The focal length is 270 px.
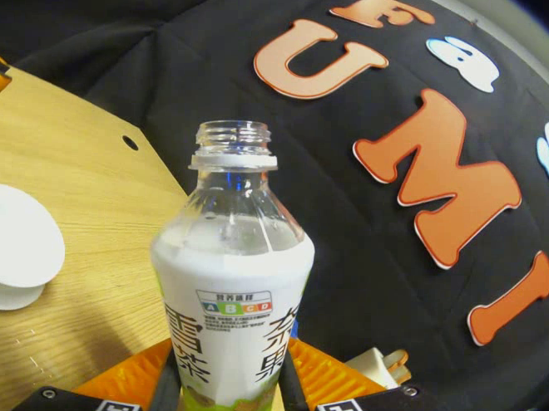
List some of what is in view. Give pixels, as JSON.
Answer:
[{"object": "toaster", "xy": [383, 364]}, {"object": "teacup", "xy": [8, 237]}, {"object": "uncapped water bottle", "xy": [231, 282]}]

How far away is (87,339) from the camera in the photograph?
0.165m

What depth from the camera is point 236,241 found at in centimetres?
7.0

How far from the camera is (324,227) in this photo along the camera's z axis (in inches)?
20.86

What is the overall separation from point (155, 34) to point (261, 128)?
2.911 ft

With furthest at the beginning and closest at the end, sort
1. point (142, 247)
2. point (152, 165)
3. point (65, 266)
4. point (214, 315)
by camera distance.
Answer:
point (152, 165) → point (142, 247) → point (65, 266) → point (214, 315)

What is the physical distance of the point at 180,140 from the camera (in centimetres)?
62.9

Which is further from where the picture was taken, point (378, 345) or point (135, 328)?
point (378, 345)

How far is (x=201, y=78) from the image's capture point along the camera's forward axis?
1.999 feet

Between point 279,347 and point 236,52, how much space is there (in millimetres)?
742

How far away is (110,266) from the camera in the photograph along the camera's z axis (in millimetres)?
263

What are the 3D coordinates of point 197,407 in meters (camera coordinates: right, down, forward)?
(-0.031, 0.108, 0.088)

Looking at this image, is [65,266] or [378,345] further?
[378,345]

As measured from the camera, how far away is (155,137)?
65.7 cm

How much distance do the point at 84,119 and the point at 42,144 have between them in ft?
0.747

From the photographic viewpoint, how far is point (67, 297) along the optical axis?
17.9 cm

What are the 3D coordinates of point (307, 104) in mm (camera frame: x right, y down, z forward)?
(81, -256, 559)

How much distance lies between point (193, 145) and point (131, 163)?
0.552ft
